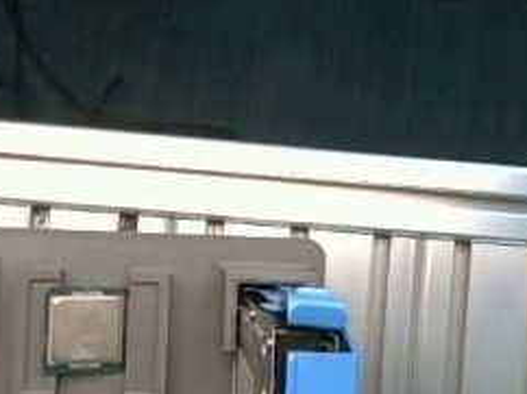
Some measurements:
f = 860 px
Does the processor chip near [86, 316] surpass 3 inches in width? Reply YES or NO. NO
